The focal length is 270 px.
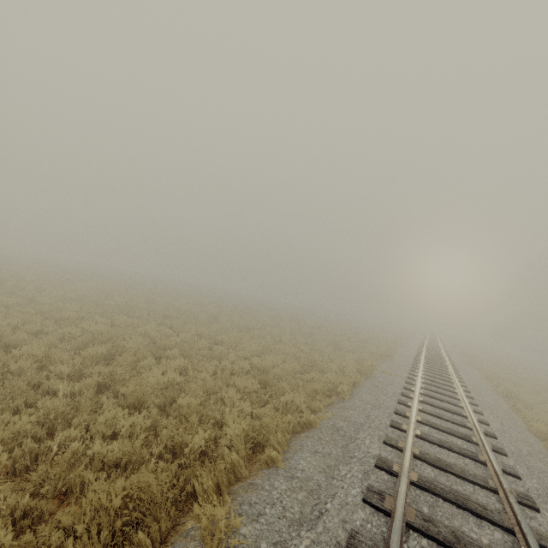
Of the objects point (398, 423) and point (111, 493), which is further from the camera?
point (398, 423)

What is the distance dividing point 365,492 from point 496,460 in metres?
3.63

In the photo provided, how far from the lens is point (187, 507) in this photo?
3998 mm

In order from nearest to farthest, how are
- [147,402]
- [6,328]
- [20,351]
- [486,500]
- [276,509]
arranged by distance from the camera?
[276,509]
[486,500]
[147,402]
[20,351]
[6,328]

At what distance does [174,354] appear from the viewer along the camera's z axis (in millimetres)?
9609

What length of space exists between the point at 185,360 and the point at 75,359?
3.13m

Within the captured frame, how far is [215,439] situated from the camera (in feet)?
19.0

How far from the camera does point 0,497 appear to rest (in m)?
3.44

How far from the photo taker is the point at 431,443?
6.31 metres

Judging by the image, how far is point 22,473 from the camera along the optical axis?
3.96 metres

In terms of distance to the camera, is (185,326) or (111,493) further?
(185,326)

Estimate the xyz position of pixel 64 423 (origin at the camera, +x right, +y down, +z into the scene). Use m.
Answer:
(-3.87, 2.76, 5.07)

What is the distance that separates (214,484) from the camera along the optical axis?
3.85 meters

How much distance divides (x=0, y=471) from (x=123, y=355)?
4.10 meters

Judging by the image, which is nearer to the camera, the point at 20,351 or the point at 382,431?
the point at 382,431

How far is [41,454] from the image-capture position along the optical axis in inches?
167

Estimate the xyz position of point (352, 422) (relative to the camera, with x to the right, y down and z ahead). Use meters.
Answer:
(1.97, 3.74, 6.90)

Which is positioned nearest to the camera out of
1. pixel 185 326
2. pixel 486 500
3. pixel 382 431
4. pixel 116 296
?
pixel 486 500

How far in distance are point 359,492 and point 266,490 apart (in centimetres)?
141

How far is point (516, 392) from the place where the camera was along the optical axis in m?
15.2
